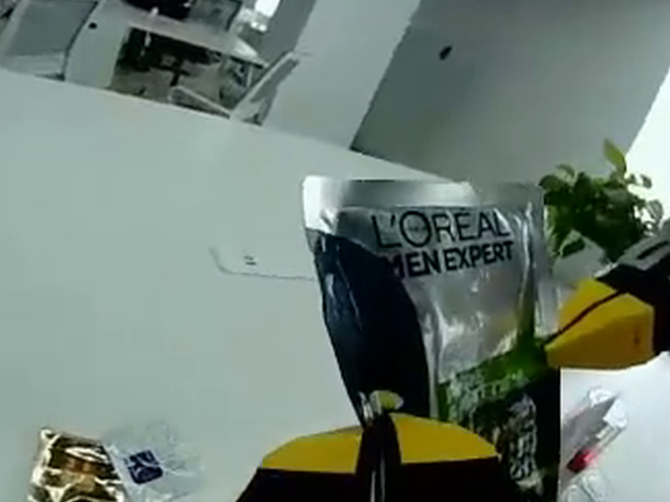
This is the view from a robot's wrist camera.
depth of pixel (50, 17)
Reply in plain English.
Somewhere near 118.1 centimetres.
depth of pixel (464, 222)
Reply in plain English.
Somewhere near 14.2 centimetres.
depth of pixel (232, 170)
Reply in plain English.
Somewhere near 75.8 centimetres.
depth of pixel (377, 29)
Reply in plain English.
Somewhere near 278.9 centimetres.
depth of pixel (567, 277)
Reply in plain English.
Somewhere near 96.4 centimetres.
